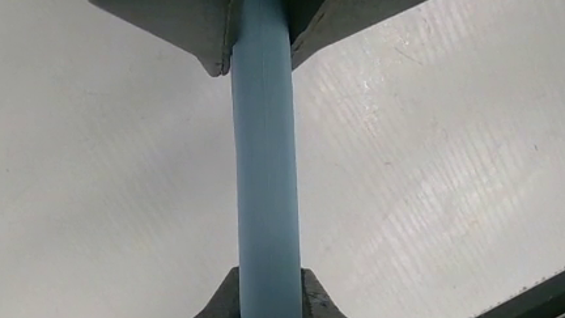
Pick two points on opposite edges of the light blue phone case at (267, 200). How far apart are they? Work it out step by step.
Real size ~ 1.3 cm
Edges: (237, 202), (297, 199)
Size in the image = sqrt((297 - 237)**2 + (202 - 199)**2) = 60 px
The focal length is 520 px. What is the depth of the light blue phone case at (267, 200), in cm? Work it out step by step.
Distance = focal length * real size / size in the image = 520 * 1.3 / 60 = 11.3 cm
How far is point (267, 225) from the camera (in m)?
0.105
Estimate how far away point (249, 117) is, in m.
0.110
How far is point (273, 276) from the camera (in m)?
0.105
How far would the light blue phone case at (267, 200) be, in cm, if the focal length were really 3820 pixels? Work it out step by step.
Distance = focal length * real size / size in the image = 3820 * 1.3 / 60 = 82.8 cm
